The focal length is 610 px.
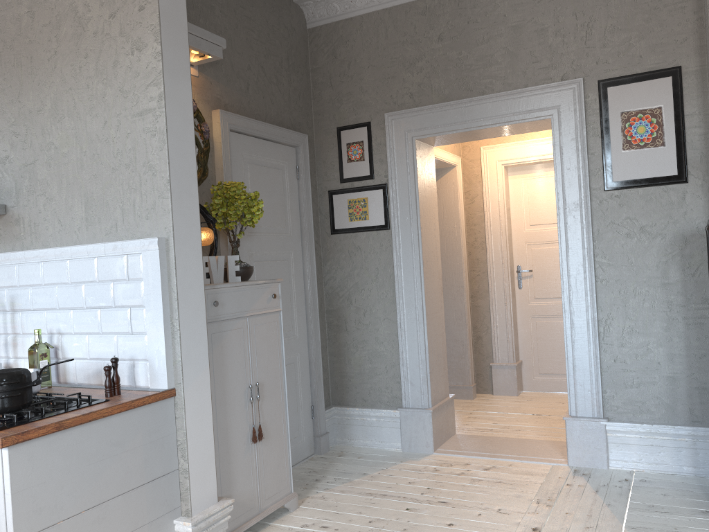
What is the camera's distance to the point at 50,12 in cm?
297

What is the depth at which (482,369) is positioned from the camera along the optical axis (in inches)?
236

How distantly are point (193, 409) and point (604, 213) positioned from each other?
2.61 meters

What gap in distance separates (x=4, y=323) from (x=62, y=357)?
1.49ft

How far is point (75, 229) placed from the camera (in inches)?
116

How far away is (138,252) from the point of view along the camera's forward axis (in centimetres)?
270

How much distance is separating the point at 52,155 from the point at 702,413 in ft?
12.4

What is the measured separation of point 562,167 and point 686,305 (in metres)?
1.09

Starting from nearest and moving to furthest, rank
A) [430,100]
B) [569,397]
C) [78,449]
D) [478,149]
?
[78,449], [569,397], [430,100], [478,149]

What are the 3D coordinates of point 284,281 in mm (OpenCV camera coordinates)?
(-652, 106, 4163)

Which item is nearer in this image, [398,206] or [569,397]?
[569,397]

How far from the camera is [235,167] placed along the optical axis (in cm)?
375

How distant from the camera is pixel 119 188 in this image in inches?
110

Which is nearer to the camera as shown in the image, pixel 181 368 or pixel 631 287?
pixel 181 368

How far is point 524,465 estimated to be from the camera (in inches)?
154

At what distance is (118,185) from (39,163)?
1.85 ft

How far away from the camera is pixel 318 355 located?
443 centimetres

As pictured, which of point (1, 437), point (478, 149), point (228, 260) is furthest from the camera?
point (478, 149)

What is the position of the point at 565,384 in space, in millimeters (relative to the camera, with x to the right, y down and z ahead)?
(1748, 1126, 5815)

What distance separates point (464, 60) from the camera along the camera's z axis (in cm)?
411

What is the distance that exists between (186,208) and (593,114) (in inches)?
98.0

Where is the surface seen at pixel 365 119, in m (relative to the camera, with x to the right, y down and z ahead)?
(-0.11, -1.06, 4.44)

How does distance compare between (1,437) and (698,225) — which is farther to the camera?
(698,225)
